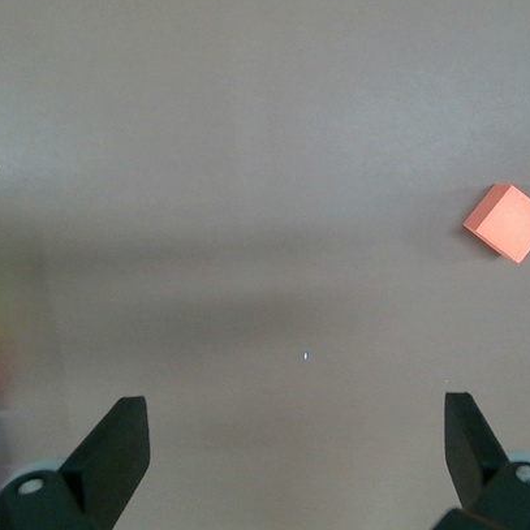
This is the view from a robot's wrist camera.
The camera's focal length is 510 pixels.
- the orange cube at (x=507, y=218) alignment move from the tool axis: 0.200 meters right and 0.019 meters up.
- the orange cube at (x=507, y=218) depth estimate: 0.528 meters.
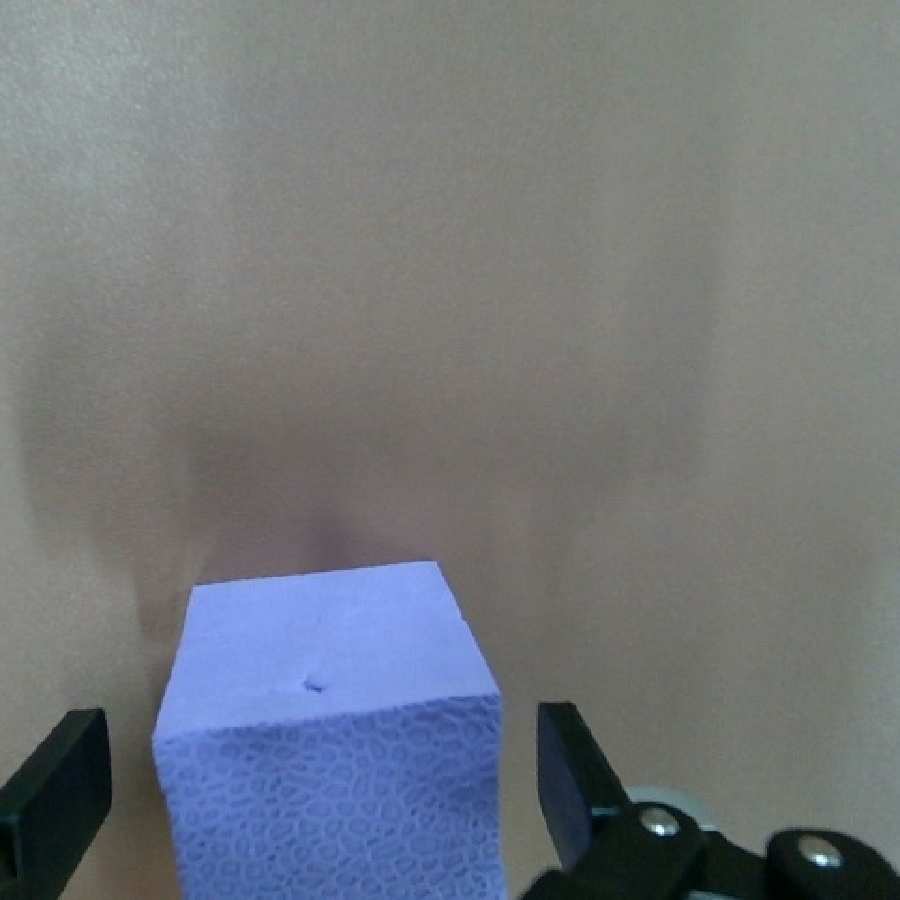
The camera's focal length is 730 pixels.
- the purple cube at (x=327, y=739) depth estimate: 0.118 meters.
